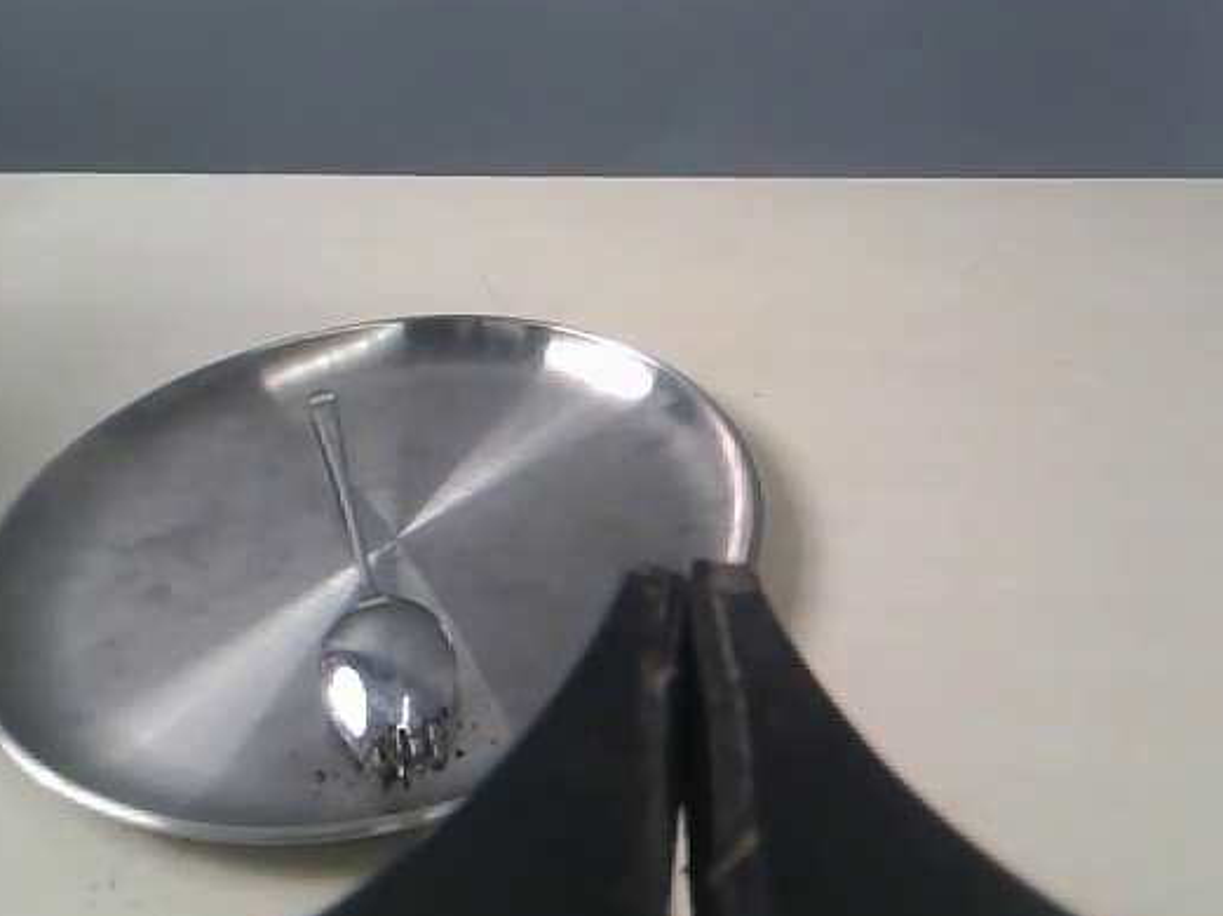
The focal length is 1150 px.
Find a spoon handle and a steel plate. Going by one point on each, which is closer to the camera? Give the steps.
Spoon handle: pixel (325, 400), depth ≈ 47.9 cm
Steel plate: pixel (158, 588), depth ≈ 39.1 cm
Compare the depths: 39.1 < 47.9
Closer to the camera: steel plate
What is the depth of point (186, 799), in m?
0.32
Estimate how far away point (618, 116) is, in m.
0.96
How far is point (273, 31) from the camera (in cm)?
93.7
